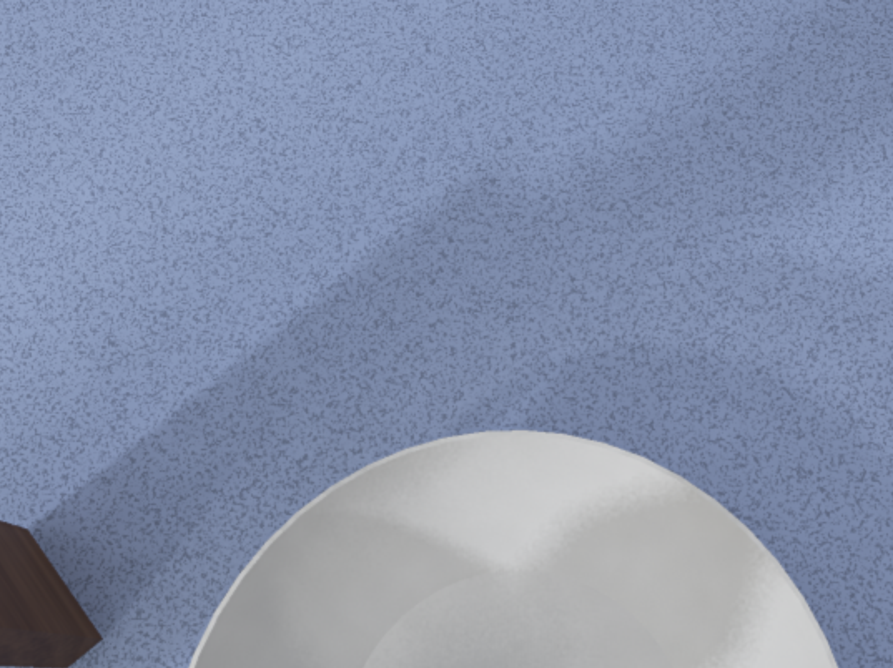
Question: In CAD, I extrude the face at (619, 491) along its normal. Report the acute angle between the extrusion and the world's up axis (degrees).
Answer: 62°

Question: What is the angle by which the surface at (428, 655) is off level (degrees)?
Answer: 0°

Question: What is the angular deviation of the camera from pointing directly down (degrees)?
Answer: 25°

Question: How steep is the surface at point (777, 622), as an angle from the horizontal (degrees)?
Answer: 66°

